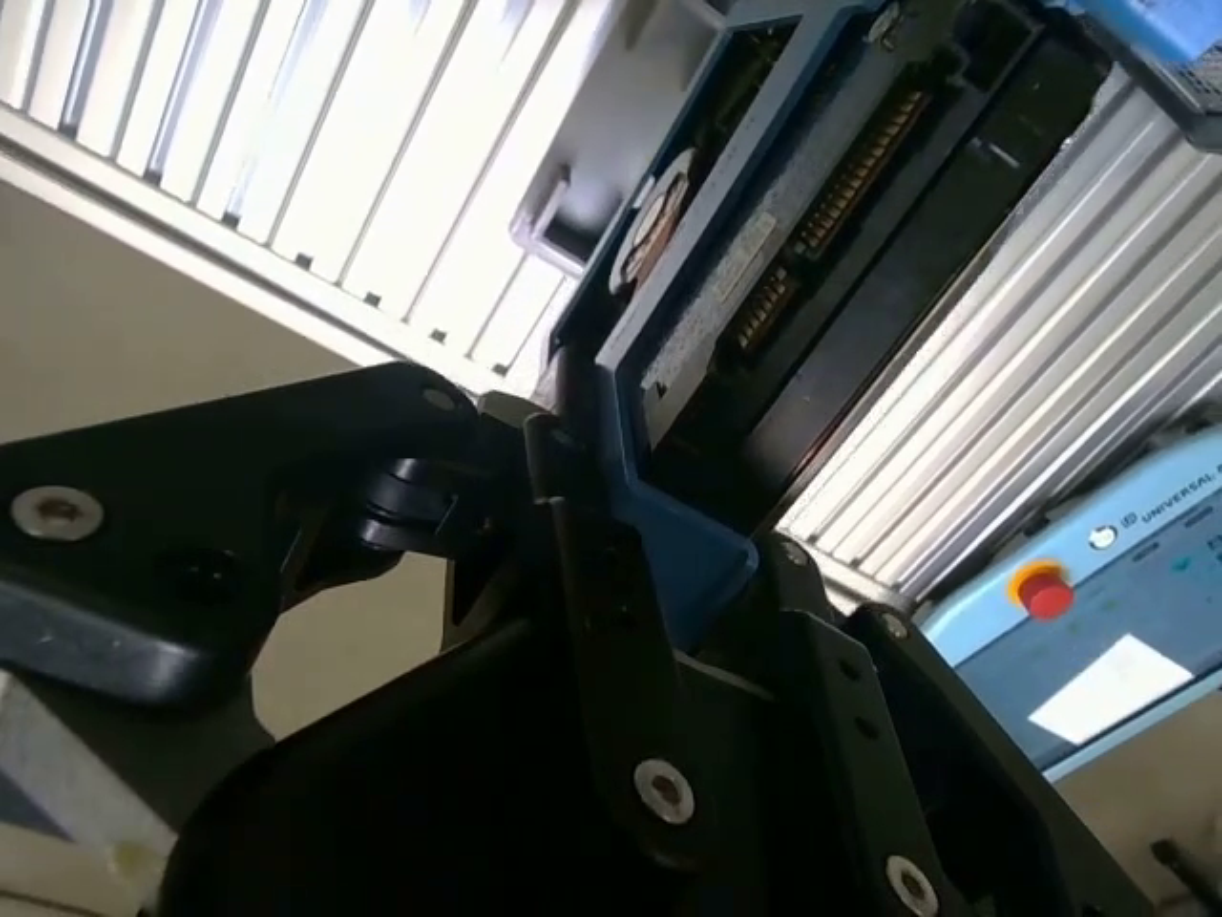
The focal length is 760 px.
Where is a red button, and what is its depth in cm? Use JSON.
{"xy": [1045, 593], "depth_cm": 46.6}
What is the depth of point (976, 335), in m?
0.442
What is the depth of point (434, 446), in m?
0.102
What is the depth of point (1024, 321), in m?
0.440
